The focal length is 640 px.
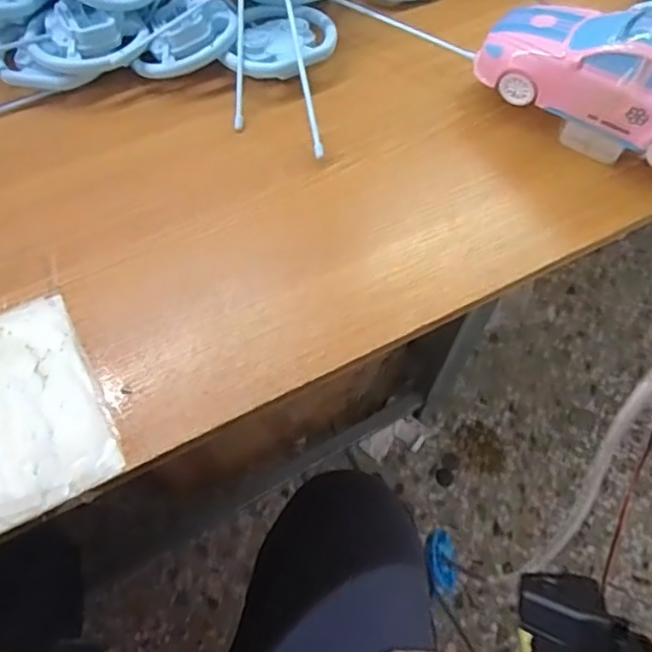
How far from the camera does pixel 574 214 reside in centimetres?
47.8

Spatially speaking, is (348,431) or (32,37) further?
(348,431)

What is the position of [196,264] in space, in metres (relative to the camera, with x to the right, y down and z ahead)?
(-0.093, -0.046, 0.445)

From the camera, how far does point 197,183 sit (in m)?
0.48

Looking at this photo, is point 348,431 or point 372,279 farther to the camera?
point 348,431

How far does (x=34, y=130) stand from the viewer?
0.51 metres

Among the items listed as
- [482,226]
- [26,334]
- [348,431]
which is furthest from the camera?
[348,431]

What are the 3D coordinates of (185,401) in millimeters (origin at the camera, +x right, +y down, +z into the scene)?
(-88, 44, 395)

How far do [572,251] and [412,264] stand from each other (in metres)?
0.11

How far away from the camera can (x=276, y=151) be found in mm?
503

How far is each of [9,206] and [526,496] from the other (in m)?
0.98

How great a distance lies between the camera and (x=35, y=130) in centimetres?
51.0

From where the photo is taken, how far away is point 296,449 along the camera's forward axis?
118.8 centimetres

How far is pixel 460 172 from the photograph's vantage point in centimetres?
50.0

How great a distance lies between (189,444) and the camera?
38.5 cm

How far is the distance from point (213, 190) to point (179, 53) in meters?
0.14

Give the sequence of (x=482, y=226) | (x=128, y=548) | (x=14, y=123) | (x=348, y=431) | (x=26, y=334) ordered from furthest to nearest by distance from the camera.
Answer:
1. (x=348, y=431)
2. (x=128, y=548)
3. (x=14, y=123)
4. (x=482, y=226)
5. (x=26, y=334)

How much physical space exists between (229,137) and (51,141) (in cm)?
15.2

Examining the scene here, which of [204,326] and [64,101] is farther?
[64,101]

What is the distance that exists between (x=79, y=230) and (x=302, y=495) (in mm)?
300

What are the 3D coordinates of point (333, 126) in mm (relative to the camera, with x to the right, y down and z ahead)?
(5, -164, 508)

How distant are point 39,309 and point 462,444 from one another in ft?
3.05

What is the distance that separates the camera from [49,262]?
1.447 ft
